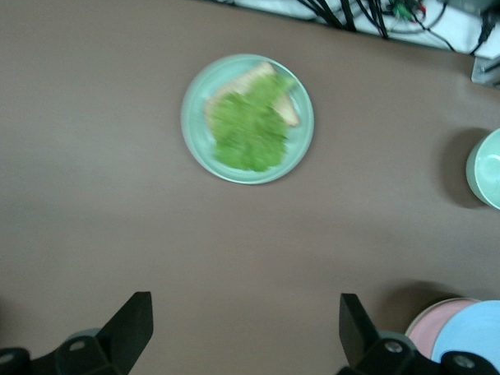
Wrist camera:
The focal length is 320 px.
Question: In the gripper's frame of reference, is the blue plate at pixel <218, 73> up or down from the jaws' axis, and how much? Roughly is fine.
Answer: The gripper's vertical error to the blue plate at pixel <218, 73>, expressed in its own frame, is 9 inches up.

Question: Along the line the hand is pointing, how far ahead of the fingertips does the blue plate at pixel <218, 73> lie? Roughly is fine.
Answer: The blue plate at pixel <218, 73> is 14 inches ahead.

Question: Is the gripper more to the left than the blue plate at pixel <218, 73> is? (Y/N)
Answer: N.

